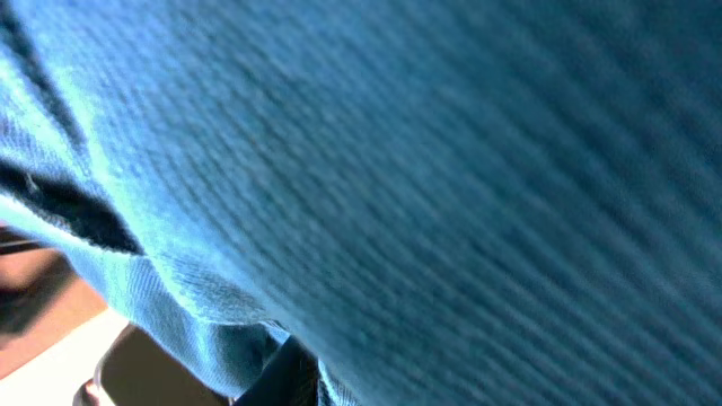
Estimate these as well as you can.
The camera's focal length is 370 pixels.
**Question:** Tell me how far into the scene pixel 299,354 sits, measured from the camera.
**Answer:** 6.9 cm.

